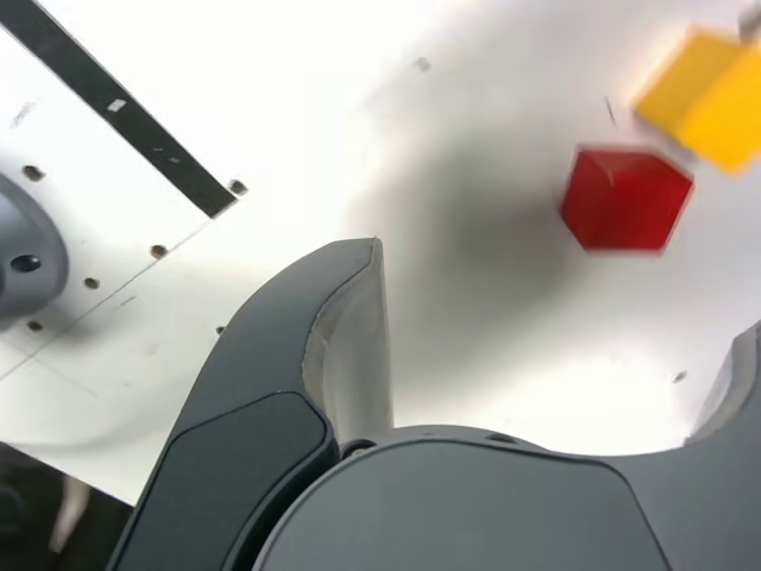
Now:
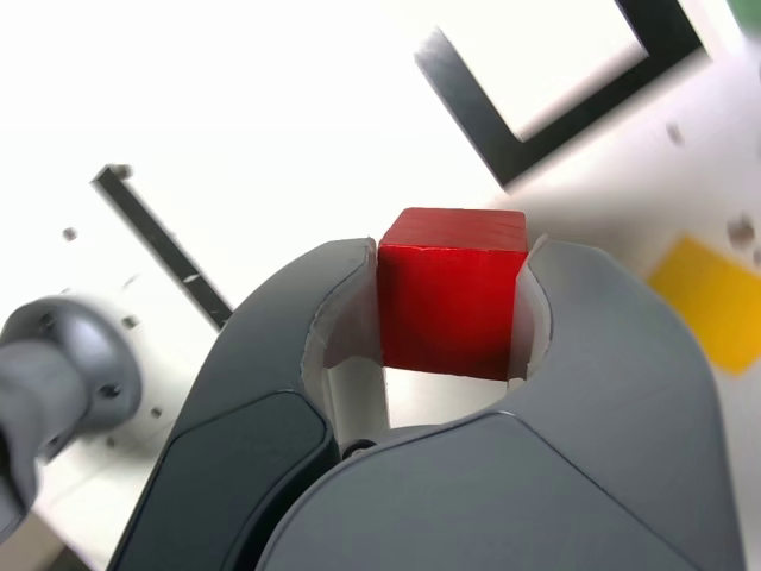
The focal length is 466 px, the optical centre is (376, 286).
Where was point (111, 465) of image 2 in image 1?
[39, 352]
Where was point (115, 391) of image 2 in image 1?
[33, 264]
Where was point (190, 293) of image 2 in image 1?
[116, 127]
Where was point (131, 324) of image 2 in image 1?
[37, 173]
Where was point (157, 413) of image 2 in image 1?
[93, 283]
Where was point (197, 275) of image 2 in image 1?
[128, 100]
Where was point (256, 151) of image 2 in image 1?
out of view
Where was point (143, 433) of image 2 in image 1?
[77, 308]
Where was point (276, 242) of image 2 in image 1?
[236, 49]
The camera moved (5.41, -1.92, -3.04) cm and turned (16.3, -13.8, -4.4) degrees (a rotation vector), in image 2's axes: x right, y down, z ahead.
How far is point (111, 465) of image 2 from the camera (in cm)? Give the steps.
Same point in image 1: (39, 352)
Lens distortion: small
With the camera's turn undone = (39, 352) rotated by (-16.3, 13.8, 4.4) degrees = (162, 457)
Disparity in x = 162 - 111 = 51 px
Pixels from centre = 162 - 376 = -214 px
Depth = (focal length × move right - pixels from centre × move ahead) / disparity = (466 × 5.41 - (-214) × (-3.04)) / 51 = (2521.06 - 650.56) / 51 = 1870.5 / 51 = 36.7 cm
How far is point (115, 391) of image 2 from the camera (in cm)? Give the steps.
Same point in image 1: (33, 264)
Lens distortion: small
With the camera's turn undone = (33, 264) rotated by (-16.3, 13.8, 4.4) degrees = (176, 374)
Disparity in x = 176 - 115 = 61 px
Pixels from centre = 176 - 376 = -200 px
Depth = (focal length × move right - pixels from centre × move ahead) / disparity = (466 × 5.41 - (-200) × (-3.04)) / 61 = (2521.06 - 608) / 61 = 1913.06 / 61 = 31.4 cm
